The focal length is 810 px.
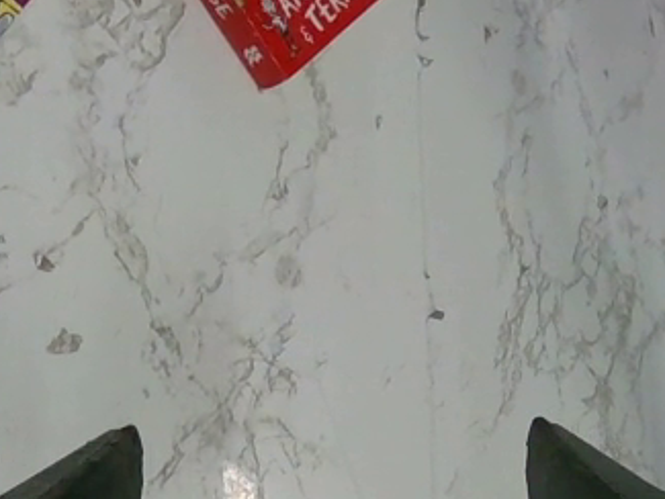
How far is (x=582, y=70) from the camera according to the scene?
1.567 feet

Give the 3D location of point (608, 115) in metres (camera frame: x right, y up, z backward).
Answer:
(0.167, 0.080, -0.493)

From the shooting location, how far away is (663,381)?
0.50 meters

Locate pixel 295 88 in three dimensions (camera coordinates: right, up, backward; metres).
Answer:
(-0.014, 0.062, -0.323)

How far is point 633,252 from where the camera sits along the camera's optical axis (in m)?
0.49

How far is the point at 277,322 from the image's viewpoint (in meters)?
0.30

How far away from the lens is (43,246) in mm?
244

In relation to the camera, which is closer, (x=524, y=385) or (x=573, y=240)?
(x=524, y=385)

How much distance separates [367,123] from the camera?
0.35m

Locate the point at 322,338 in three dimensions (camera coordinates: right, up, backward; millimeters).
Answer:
(-4, -35, -314)

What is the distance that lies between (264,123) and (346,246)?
0.193ft

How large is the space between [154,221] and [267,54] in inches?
2.90

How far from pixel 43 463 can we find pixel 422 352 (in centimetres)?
17.4

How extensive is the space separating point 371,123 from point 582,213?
16.9 centimetres

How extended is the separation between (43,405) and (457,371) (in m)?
0.19

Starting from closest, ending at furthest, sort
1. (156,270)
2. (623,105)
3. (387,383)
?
(156,270)
(387,383)
(623,105)

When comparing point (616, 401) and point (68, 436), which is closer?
point (68, 436)

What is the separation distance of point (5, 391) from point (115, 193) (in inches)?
2.86

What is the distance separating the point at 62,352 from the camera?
9.53 inches

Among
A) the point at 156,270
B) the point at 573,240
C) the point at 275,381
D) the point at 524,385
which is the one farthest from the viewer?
the point at 573,240

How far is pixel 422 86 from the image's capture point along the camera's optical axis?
0.38 meters

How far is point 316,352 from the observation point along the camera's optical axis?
1.018 feet

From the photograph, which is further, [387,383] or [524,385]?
[524,385]
